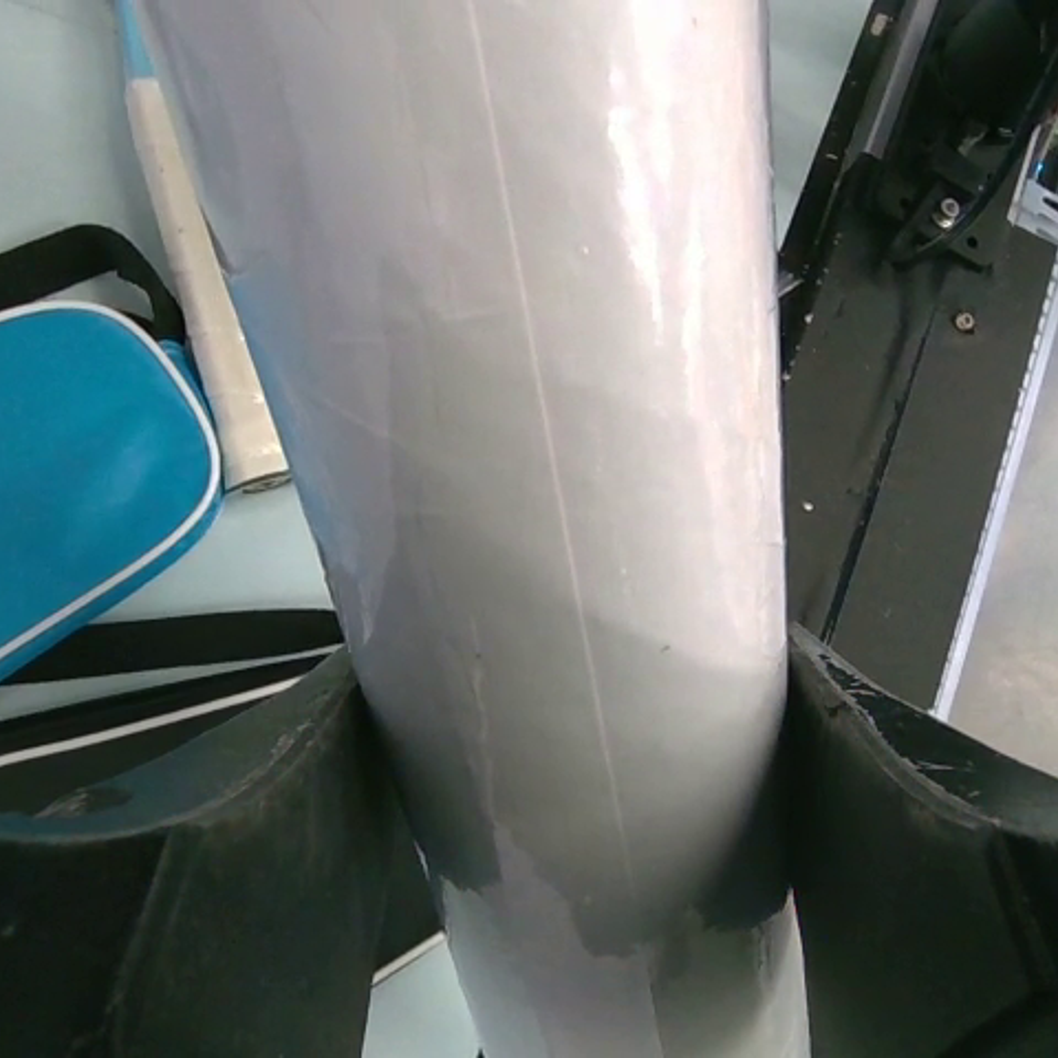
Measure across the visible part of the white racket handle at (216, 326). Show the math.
Real size: about 16.1 cm
Opposite edges: (151, 80), (260, 489)
Size in the image = sqrt((260 - 151)^2 + (489 - 80)^2) = 423 px
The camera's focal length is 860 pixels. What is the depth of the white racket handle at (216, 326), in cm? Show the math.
Depth = focal length * real size / size in the image = 860 * 16.1 / 423 = 32.7 cm
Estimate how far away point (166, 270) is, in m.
0.333
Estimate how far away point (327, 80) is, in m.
0.068
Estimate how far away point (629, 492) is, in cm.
8.6
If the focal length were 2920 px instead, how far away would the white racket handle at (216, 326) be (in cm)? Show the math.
Depth = focal length * real size / size in the image = 2920 * 16.1 / 423 = 111.1 cm
